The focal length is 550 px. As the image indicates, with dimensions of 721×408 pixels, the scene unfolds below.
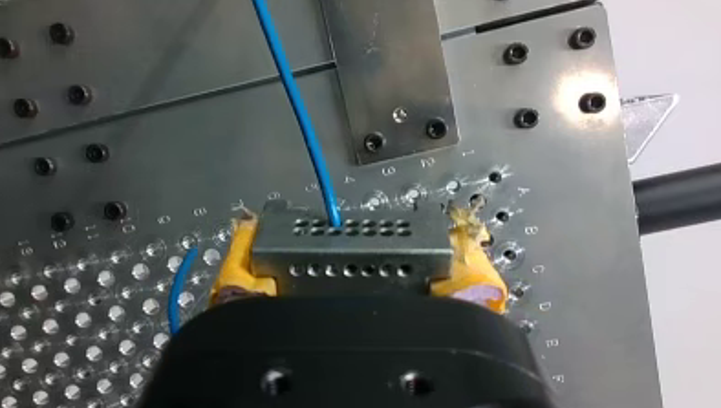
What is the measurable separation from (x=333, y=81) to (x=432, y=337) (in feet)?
0.677

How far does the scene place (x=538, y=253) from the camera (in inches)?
10.85

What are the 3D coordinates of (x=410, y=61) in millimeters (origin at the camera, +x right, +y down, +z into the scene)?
(24, -67, 260)

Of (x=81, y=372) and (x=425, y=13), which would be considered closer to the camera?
(x=425, y=13)

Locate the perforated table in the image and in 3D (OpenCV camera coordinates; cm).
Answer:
(74,330), at (-15.8, 7.0, 30.1)

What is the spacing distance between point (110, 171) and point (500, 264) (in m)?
0.206

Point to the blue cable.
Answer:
(293, 99)

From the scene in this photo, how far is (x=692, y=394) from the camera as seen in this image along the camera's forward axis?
31.3cm

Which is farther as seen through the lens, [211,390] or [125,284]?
[125,284]

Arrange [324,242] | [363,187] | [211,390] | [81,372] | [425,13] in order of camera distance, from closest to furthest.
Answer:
[211,390], [324,242], [425,13], [363,187], [81,372]

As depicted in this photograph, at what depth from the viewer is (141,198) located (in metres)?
0.285

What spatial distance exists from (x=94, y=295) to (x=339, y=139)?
0.161 meters

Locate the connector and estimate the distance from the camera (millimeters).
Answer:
(352, 244), 117 millimeters

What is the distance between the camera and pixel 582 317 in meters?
0.279

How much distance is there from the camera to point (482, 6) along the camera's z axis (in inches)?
10.13

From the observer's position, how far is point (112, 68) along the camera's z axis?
274mm

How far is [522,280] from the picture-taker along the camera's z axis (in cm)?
27.8

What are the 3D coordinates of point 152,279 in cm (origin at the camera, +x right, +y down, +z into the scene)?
(-11.1, 4.0, 29.2)

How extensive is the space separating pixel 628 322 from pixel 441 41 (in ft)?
0.550

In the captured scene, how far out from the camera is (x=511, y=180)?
0.887ft
